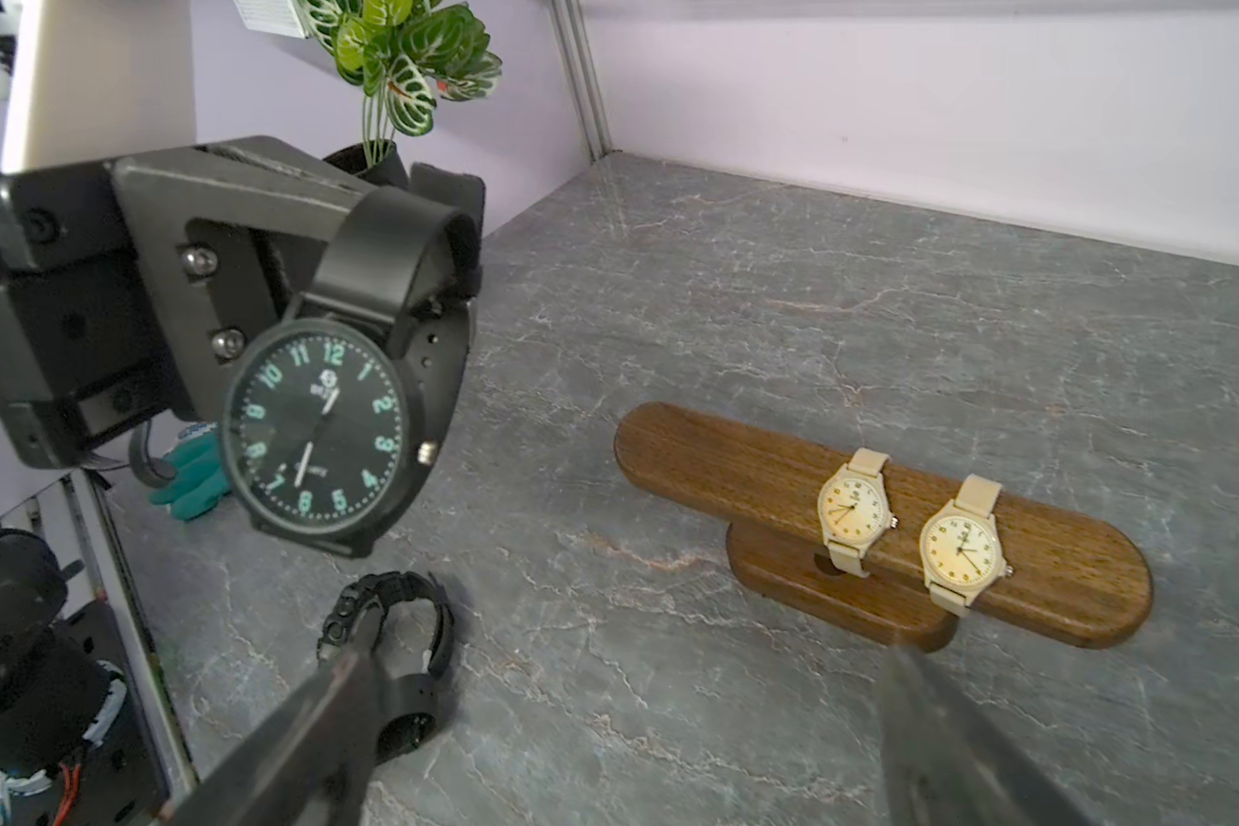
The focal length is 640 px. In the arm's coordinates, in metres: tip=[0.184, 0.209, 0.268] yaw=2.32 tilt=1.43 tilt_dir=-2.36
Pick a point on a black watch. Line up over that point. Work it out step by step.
Black watch: at (340, 402)
Where the gripper would land: below the picture
Offset right in the picture ≈ -0.051 m
Offset up in the picture ≈ 0.045 m
Picture right, in the arm's axes = (cos(yaw), sin(yaw)) = (cos(2.32), sin(2.32)) = (-0.681, 0.732)
Picture up, in the arm's axes = (-sin(yaw), cos(yaw)) = (-0.732, -0.681)
Move = offset right × picture right + offset up × picture up = -0.051 × (-0.681, 0.732) + 0.045 × (-0.732, -0.681) = (0.002, -0.068) m
New position = tip + move = (0.184, 0.209) + (0.002, -0.068) = (0.186, 0.141) m
Distance to move = √(0.002² + (-0.068)²) = 0.068 m
Lined up before moving (within 0.02 m)? 0.068 ≥ 0.02, so no
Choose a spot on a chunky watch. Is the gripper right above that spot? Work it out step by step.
Chunky watch: at (852, 500)
Where the gripper would land: below the picture
Offset right in the picture ≈ 0.074 m
Offset up in the picture ≈ 0.157 m
Picture right, in the arm's axes = (cos(yaw), sin(yaw)) = (cos(2.32), sin(2.32)) = (-0.681, 0.732)
Picture up, in the arm's axes = (-sin(yaw), cos(yaw)) = (-0.732, -0.681)
Move = offset right × picture right + offset up × picture up = 0.074 × (-0.681, 0.732) + 0.157 × (-0.732, -0.681) = (-0.165, -0.053) m
New position = tip + move = (0.184, 0.209) + (-0.165, -0.053) = (0.019, 0.156) m
Distance to move = √((-0.165)² + (-0.053)²) = 0.173 m
Lined up (within 0.02 m)? 0.173 ≥ 0.02, so no
